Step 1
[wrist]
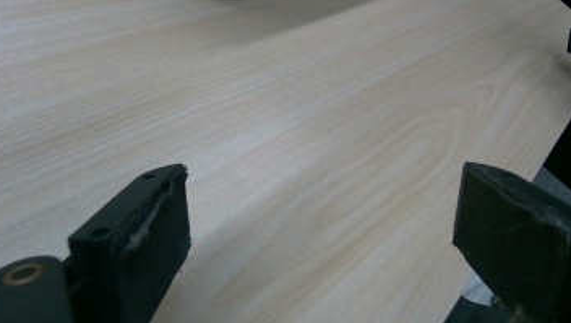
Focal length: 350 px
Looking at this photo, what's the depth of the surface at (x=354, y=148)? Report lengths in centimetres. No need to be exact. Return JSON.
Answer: {"answer_cm": 18}
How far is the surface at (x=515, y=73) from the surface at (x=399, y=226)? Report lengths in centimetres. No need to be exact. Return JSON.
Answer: {"answer_cm": 22}
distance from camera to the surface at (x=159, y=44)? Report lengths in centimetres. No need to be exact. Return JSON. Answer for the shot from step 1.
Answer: {"answer_cm": 17}
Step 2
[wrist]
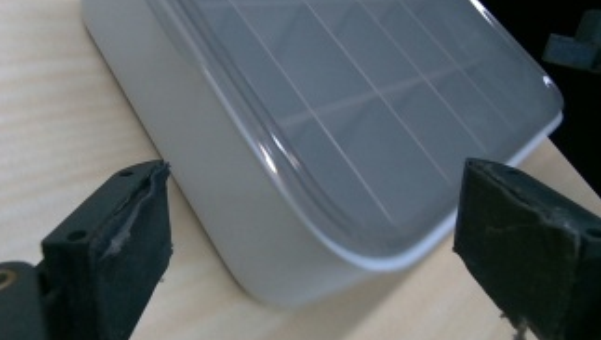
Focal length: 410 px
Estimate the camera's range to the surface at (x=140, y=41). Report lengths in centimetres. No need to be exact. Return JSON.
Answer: {"answer_cm": 18}
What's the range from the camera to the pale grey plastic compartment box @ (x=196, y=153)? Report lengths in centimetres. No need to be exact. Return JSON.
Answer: {"answer_cm": 18}
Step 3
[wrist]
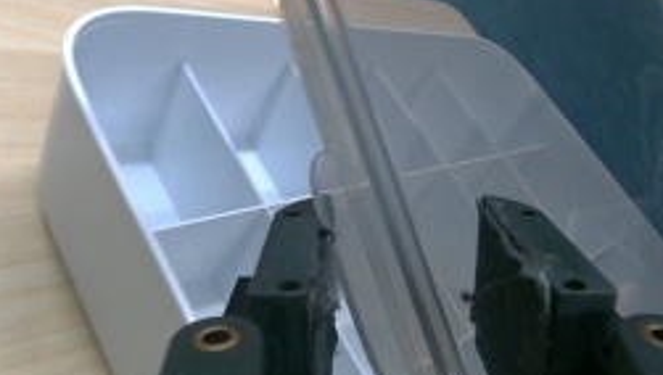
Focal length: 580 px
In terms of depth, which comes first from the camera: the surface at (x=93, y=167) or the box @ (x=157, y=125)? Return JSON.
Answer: {"answer": "surface at (x=93, y=167)"}
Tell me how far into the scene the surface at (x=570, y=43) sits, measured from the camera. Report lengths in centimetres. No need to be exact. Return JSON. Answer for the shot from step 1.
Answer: {"answer_cm": 32}
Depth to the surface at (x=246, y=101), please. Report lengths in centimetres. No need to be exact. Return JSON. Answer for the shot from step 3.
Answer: {"answer_cm": 29}
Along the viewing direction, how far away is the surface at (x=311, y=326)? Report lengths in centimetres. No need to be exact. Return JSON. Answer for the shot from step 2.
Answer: {"answer_cm": 21}
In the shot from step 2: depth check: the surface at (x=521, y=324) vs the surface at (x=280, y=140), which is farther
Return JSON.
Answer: {"answer": "surface at (x=280, y=140)"}
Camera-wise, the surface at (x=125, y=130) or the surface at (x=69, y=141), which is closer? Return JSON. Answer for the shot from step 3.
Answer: {"answer": "surface at (x=69, y=141)"}
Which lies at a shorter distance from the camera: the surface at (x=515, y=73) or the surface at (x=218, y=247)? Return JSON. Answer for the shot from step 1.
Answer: {"answer": "surface at (x=218, y=247)"}
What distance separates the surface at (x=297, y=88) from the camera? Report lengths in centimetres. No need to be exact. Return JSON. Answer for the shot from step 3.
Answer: {"answer_cm": 28}
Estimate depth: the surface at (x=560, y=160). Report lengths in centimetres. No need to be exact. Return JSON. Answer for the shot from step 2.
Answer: {"answer_cm": 49}
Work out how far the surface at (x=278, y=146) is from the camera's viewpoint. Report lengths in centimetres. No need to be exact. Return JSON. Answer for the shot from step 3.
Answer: {"answer_cm": 30}
